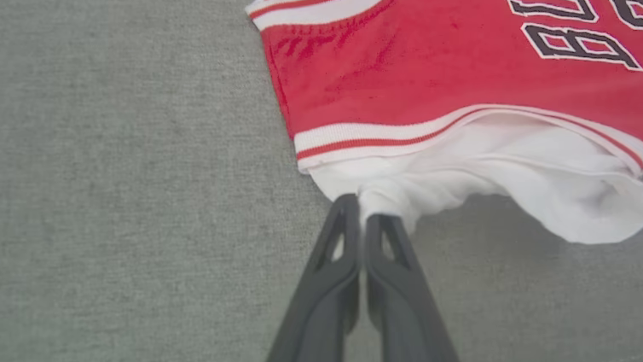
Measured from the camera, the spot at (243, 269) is 0.172 metres away.
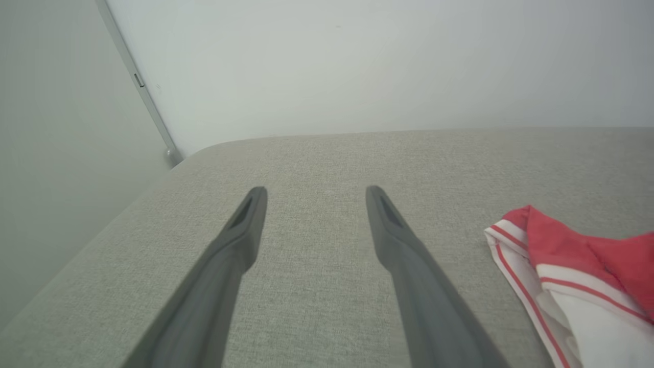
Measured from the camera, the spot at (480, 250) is 0.207 metres away.
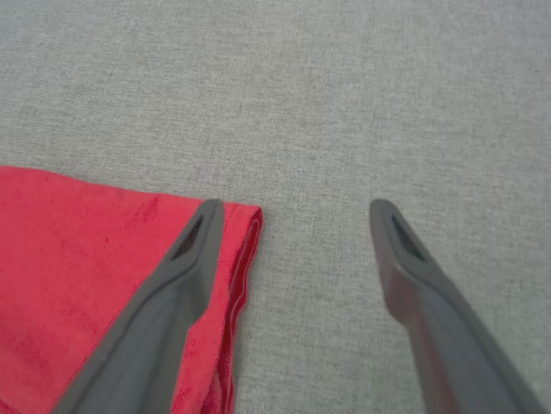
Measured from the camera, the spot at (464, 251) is 0.173 metres away.
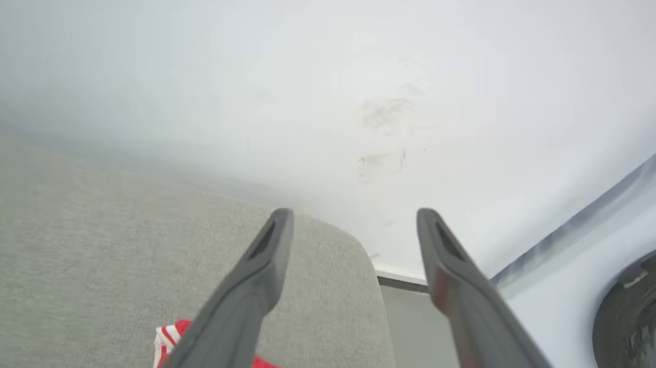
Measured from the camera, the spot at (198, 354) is 0.060 metres away.
